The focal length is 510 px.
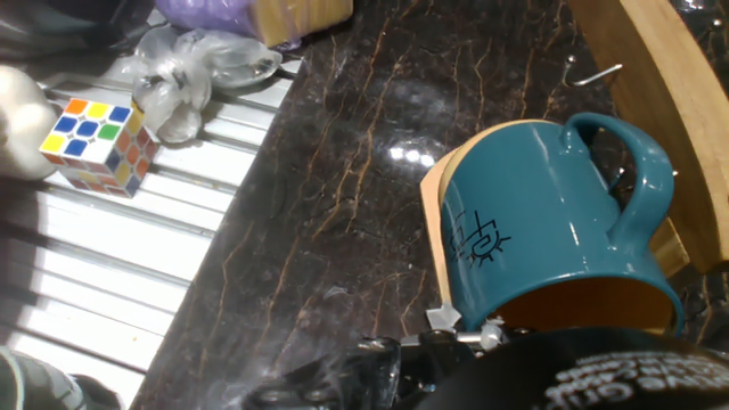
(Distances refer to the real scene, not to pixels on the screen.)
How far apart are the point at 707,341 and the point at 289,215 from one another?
328 mm

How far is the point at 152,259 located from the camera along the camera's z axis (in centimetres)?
41.0

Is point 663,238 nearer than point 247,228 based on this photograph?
Yes

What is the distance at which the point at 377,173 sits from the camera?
44.3cm

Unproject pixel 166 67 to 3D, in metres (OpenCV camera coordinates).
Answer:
(-0.167, -0.115, 0.422)

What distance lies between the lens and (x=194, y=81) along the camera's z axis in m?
0.437

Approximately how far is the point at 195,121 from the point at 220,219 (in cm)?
9.3

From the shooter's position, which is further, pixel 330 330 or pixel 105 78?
pixel 105 78

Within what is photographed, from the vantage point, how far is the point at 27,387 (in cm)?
26.6

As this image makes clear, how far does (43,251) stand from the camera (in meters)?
0.415

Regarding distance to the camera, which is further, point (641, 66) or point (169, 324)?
point (169, 324)

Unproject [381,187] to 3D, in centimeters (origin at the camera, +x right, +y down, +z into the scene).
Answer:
(0.8, -1.8, 43.6)

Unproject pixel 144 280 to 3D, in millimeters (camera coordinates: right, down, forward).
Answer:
(-177, 56, 402)

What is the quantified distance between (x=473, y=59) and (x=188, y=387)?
1.243ft

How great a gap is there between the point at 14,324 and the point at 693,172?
44.5 cm

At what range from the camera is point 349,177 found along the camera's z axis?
441mm

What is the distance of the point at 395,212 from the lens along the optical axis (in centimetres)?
42.5

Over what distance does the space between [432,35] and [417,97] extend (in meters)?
0.080

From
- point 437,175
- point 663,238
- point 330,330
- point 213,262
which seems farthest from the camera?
point 437,175

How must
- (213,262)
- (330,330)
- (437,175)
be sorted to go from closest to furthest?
(330,330) → (213,262) → (437,175)

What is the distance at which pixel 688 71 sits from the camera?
19.9 centimetres

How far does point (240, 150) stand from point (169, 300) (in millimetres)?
141

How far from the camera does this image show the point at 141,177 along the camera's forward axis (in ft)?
1.445
